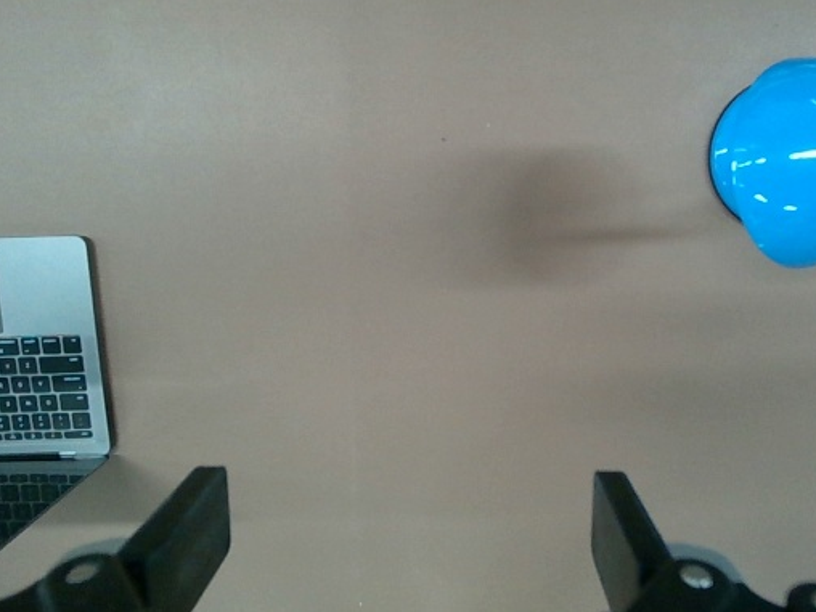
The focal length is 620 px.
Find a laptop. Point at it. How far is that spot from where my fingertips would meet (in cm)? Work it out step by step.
Where the fingertips would meet: at (416, 484), depth ~ 16.4 cm
Laptop: at (23, 387), depth ~ 57.7 cm
Forward = object depth - fingertip depth = 57.7 - 16.4 = 41.3 cm
Right of the fingertips ~ -39.6 cm
Down from the fingertips ~ 6.2 cm
Distance = sqrt(forward**2 + right**2 + down**2) = sqrt(41.3**2 + (-39.6)**2 + 6.2**2) = 57.6 cm
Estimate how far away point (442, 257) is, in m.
0.572
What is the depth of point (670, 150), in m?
0.560
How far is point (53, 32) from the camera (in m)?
0.542
